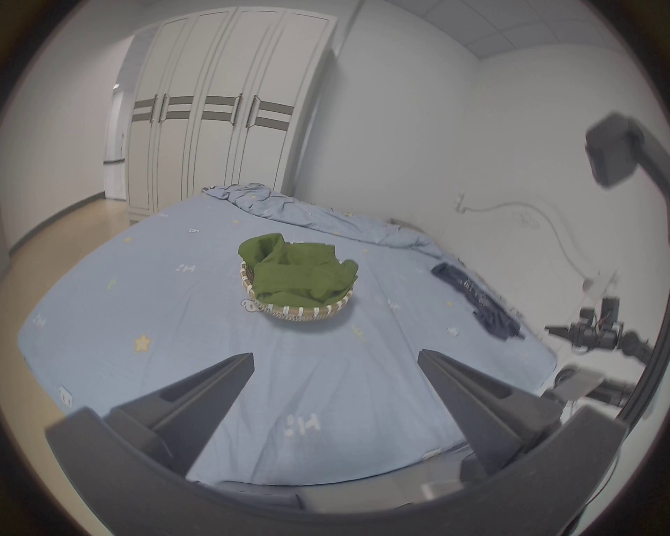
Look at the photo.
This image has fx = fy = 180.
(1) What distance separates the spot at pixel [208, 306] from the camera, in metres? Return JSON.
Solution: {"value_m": 0.333}
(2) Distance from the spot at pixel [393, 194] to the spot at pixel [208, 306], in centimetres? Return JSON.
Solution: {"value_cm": 202.9}
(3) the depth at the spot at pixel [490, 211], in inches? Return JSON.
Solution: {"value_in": 43.3}
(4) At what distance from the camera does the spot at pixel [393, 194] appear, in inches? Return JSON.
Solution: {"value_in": 74.4}
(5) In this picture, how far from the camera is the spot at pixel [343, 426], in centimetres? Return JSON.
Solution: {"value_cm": 22.4}
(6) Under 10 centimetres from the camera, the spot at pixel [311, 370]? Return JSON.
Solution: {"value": false}
